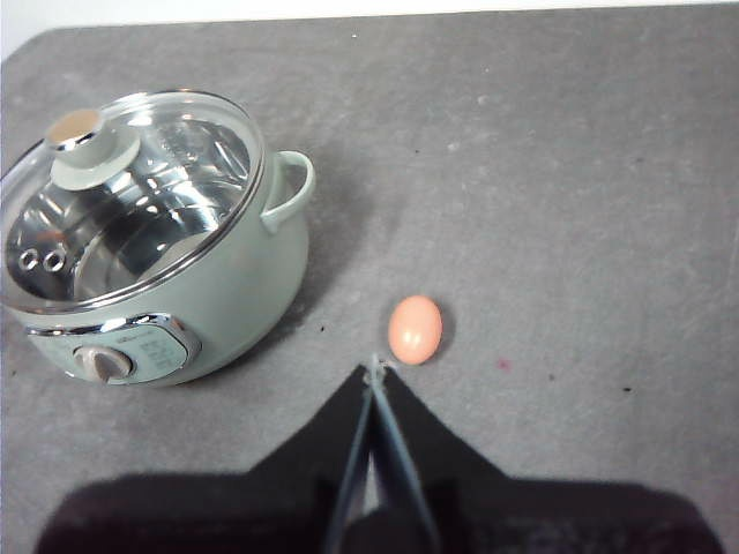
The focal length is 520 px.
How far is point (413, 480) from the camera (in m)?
0.079
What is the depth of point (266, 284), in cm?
41.7
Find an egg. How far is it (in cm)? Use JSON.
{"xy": [415, 328], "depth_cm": 40.6}
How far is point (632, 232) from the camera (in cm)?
46.1
